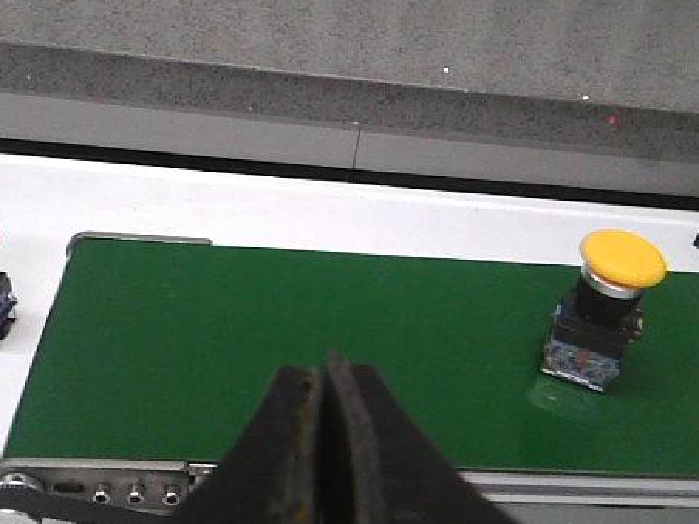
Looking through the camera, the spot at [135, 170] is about 0.606 m away.
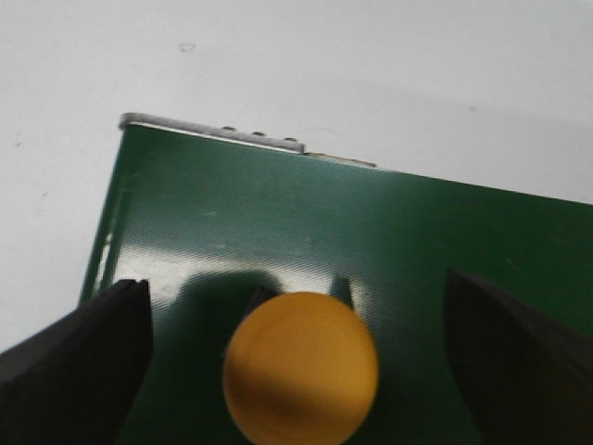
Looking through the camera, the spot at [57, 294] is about 0.241 m away.
